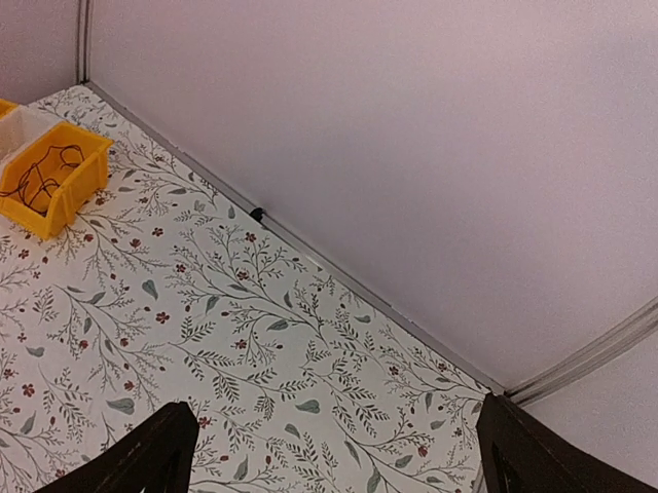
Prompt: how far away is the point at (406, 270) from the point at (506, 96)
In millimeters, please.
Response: My estimate is 293 millimeters.

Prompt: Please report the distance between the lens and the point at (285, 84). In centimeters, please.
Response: Depth: 45.2 centimeters.

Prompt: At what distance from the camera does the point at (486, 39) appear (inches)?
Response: Depth: 12.0 inches.

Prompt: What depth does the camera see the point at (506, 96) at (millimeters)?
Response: Roughly 327 millimeters.

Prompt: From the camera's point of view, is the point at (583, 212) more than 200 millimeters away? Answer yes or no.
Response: Yes

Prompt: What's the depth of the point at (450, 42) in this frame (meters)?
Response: The depth is 0.325 meters.

